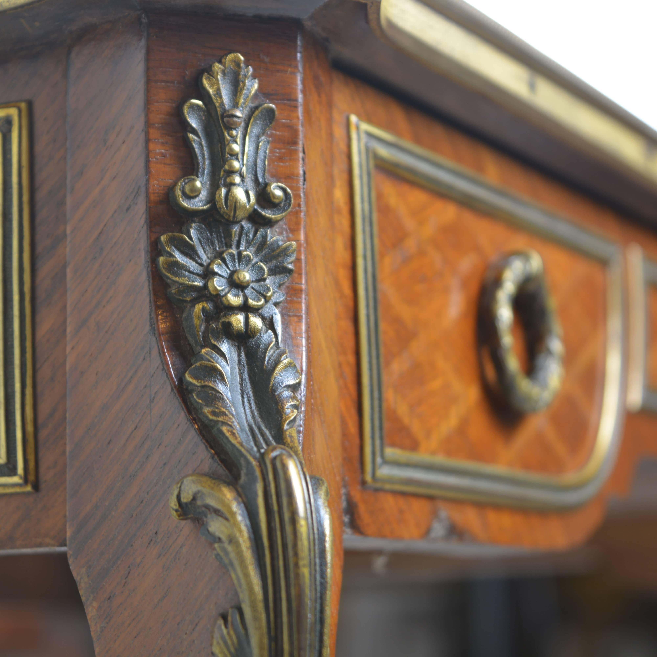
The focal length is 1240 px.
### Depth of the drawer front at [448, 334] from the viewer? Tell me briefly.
38.0 cm from the camera.

